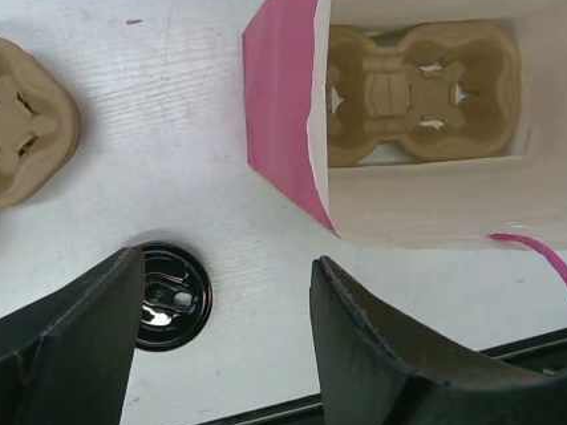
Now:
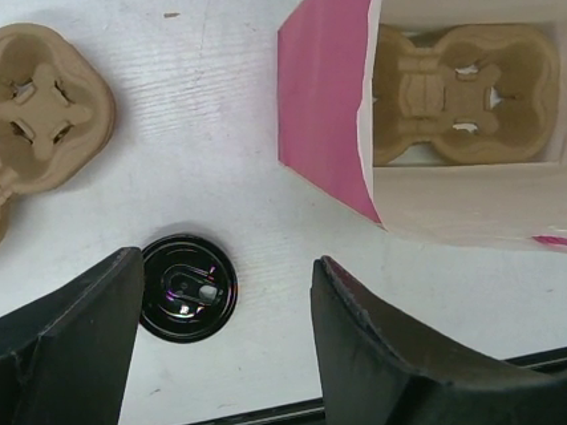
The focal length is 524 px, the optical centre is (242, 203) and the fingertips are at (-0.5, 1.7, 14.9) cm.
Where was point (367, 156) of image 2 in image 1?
[321, 163]
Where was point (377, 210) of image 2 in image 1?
[330, 218]
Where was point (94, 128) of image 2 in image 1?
[59, 139]
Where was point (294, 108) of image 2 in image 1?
[258, 113]
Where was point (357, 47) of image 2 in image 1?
[306, 55]
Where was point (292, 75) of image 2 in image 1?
[256, 79]
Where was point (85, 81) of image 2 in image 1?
[47, 93]
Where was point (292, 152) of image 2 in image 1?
[259, 156]
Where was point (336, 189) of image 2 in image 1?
[296, 195]
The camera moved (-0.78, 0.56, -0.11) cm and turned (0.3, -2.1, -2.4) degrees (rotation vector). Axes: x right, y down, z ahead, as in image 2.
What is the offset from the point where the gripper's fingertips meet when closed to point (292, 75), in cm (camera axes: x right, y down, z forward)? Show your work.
Match in image 1: (256, 79)
Lens distortion: small
With the camera's turn undone = (256, 79) rotated by (-0.3, 2.1, 2.4) degrees = (280, 83)
Shift in x = 280 - 292 = -12 px
Pixels from centre = 280 - 242 = 38 px
Depth = (focal length * move right - pixels from centre * move ahead) / shift = (524 * (-0.78) - 38 * (-0.11)) / (-12) = (-408.72 - (-4.18)) / (-12) = -404.54 / (-12) = 33.7 cm
Right of the camera = (x - centre x) * depth / focal length = (292 - 242) * 33.7 / 524 = 3.2 cm
Down from the camera = (y - centre y) * depth / focal length = (75 - 203) * 33.7 / 524 = -8.2 cm
From the fingertips = (right, down, depth) - fingertips = (3.2, -8.2, 33.7) - (-0.5, 1.7, 14.9) = (3.7, -9.9, 18.8) cm
Is that point where the fingertips would close? no
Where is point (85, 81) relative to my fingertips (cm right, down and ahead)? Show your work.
Match in image 1: (47, 93)
Lens distortion: small
With the camera's turn undone = (47, 93) rotated by (-0.3, 2.1, 2.4) degrees = (73, 90)
Shift in x = 73 - 85 = -12 px
Pixels from centre = 73 - 242 = -169 px
Depth = (focal length * move right - pixels from centre * move ahead) / shift = (524 * (-0.78) - (-169) * (-0.11)) / (-12) = (-408.72 - 18.59) / (-12) = -427.31 / (-12) = 35.6 cm
Right of the camera = (x - centre x) * depth / focal length = (85 - 242) * 35.6 / 524 = -10.7 cm
Down from the camera = (y - centre y) * depth / focal length = (81 - 203) * 35.6 / 524 = -8.3 cm
From the fingertips = (right, down, depth) - fingertips = (-10.7, -8.3, 35.6) - (-0.5, 1.7, 14.9) = (-10.2, -10.0, 20.7) cm
Is that point where the fingertips would close? no
